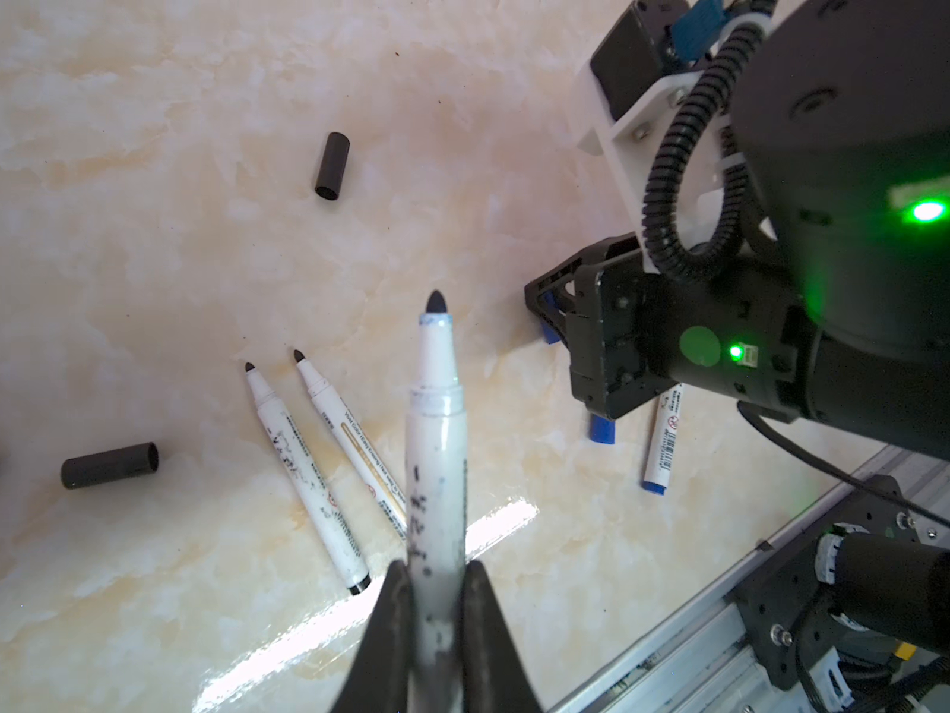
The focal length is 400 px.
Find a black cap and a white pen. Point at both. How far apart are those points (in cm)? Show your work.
Black cap: at (129, 461), depth: about 18.4 cm
White pen: at (276, 419), depth: about 20.4 cm
Offset in the image plane: about 6.2 cm
Depth offset = 20.4 - 18.4 = 2.0 cm
Straight-line distance = sqrt(offset in the image plane^2 + depth offset^2) = sqrt(6.2^2 + 2.0^2) = 6.5 cm
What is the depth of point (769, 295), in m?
0.130
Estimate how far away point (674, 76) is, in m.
0.144
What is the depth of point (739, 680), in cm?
27.6
